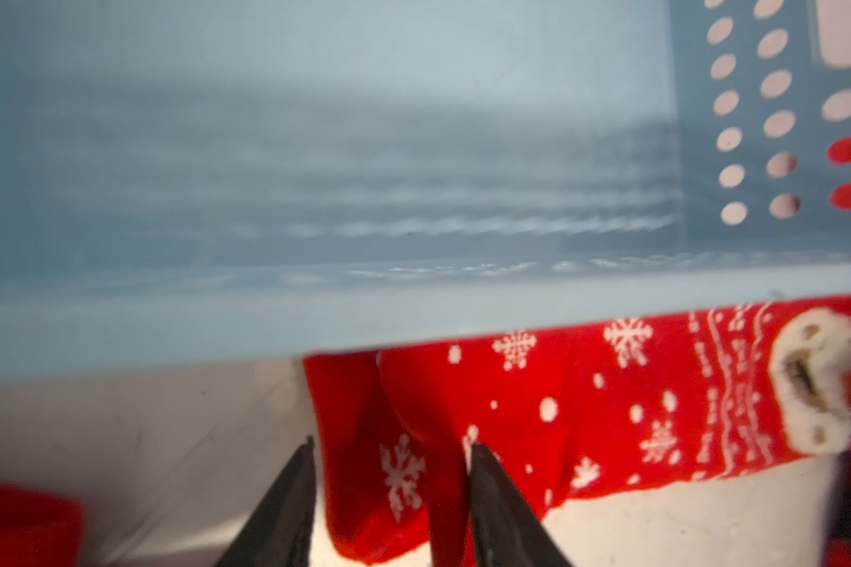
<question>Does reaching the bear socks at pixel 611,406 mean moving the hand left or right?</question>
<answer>I'd say right.</answer>
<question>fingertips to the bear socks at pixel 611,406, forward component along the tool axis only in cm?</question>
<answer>Approx. 3.0cm.</answer>
